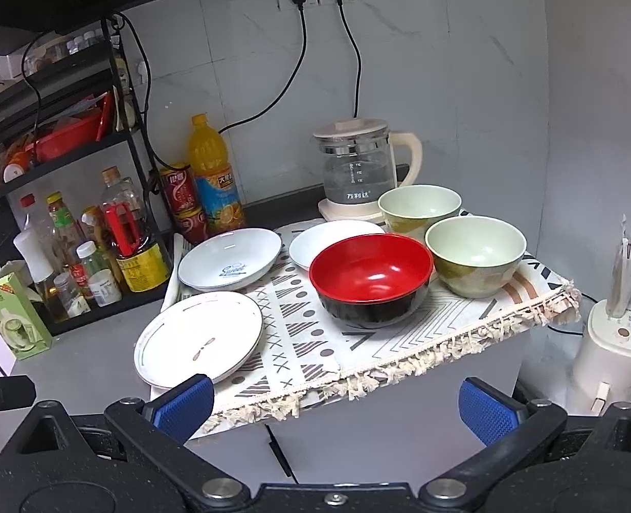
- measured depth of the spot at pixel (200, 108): 74.7 centimetres
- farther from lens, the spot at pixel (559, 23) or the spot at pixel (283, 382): the spot at pixel (559, 23)
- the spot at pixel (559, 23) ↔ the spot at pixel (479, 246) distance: 85.5 centimetres
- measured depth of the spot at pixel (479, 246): 57.7 centimetres
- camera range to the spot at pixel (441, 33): 80.4 centimetres
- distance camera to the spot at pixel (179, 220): 78.0 centimetres
